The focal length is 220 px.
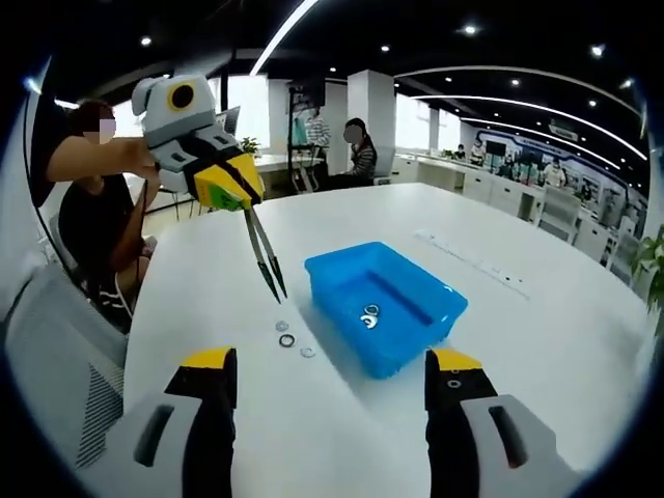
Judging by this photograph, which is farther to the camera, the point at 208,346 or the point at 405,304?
the point at 405,304

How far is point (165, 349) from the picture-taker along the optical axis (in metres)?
0.19

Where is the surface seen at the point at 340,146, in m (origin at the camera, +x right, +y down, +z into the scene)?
(0.167, -2.360, 4.462)

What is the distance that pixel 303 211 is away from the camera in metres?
0.61

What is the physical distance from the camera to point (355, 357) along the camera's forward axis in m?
0.20

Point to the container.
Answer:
(410,332)

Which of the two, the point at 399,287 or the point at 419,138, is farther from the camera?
the point at 419,138

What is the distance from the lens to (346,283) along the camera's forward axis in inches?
12.19

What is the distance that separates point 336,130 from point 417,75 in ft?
7.37

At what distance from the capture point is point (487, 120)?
435.5 cm

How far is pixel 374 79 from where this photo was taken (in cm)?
321.0

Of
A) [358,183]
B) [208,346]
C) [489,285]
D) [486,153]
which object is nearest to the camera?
[208,346]

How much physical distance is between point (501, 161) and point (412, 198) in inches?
200.85

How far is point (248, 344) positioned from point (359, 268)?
0.19 metres

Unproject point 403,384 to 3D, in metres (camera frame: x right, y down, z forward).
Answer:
(0.066, 0.124, 0.172)

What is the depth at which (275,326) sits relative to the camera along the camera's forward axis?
241 mm

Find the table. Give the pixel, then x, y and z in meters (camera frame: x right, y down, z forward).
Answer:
[353,223], at (0.048, -0.071, 0.522)

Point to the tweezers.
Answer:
[272, 279]

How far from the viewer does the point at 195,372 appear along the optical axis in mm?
100

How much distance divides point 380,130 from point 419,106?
6.764 ft

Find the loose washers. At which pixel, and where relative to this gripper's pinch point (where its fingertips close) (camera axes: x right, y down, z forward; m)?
(287, 339), offset (-0.054, 0.033, 0.098)
